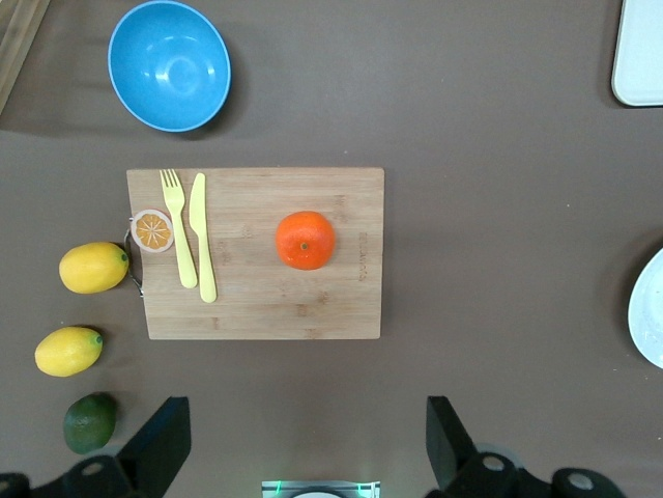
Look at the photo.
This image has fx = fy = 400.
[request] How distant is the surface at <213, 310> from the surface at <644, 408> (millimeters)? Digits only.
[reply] 672
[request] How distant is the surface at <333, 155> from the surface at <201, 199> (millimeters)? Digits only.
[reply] 179
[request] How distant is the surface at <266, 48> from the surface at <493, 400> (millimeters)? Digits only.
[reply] 591
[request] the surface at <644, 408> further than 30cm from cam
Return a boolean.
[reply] true
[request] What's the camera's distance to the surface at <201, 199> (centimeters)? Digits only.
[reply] 51.5
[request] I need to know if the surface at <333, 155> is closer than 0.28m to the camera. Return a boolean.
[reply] false
